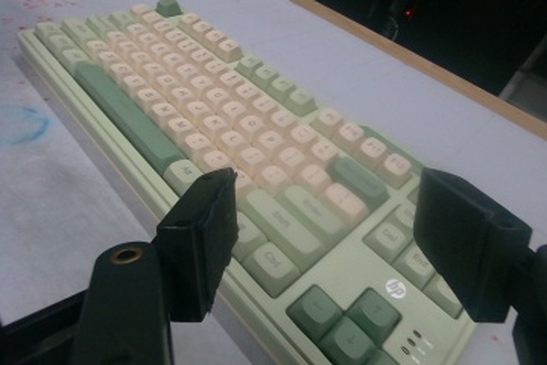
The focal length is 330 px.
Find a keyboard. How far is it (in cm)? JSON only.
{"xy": [187, 108], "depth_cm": 21.5}
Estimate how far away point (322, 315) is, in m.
0.139
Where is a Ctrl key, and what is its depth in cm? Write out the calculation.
Pixel: (271, 268)
Edges: (254, 252), (287, 285)
Span in the image = sqrt((287 - 254)**2 + (285 - 252)**2) = 47 px
Actual span ~ 2.2 cm
Distance from the camera = focal length * actual span / span in the image = 330 * 2.2 / 47 = 15.4 cm
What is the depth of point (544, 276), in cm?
6.1
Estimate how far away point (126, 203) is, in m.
0.191
